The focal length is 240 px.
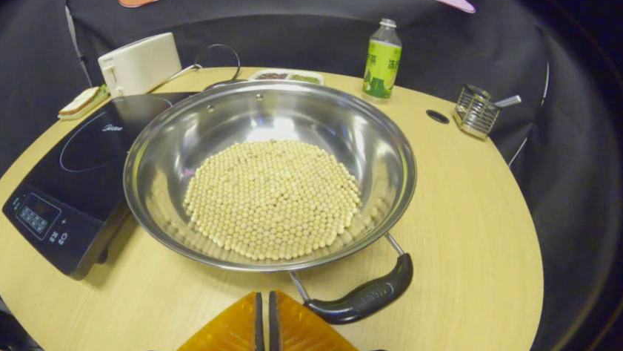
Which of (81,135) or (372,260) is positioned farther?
(81,135)

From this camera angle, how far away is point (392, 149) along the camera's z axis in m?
0.229

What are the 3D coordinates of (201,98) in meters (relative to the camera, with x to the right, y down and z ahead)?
(-0.129, -0.112, 0.258)

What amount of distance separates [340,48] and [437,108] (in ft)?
1.150

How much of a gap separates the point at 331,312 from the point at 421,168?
0.270 m

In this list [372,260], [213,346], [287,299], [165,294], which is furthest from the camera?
[372,260]

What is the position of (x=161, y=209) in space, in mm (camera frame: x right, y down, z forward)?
(-127, 31, 175)

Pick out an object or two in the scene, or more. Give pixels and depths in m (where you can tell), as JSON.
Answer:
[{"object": "wooden table", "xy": [475, 242]}, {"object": "induction cooktop", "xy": [78, 175], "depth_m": 0.181}]

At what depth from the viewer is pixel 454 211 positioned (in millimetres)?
266

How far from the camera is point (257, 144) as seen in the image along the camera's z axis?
0.289m

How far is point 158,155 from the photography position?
0.208 meters

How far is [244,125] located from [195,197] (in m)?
0.125

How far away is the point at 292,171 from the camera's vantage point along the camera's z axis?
0.260m

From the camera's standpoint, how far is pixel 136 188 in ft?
0.520

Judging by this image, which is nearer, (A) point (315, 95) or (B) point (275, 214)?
(B) point (275, 214)

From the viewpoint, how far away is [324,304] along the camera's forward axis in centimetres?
13.1

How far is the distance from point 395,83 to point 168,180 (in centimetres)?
72.8

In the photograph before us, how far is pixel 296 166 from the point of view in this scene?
0.873 ft
